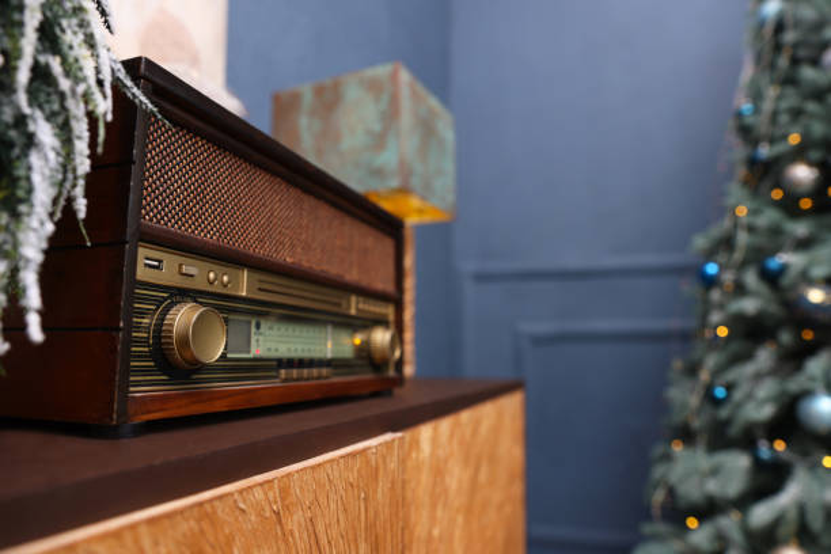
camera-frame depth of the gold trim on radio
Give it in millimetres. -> 591
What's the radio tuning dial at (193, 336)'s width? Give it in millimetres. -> 49
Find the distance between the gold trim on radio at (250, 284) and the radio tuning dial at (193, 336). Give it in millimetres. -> 102
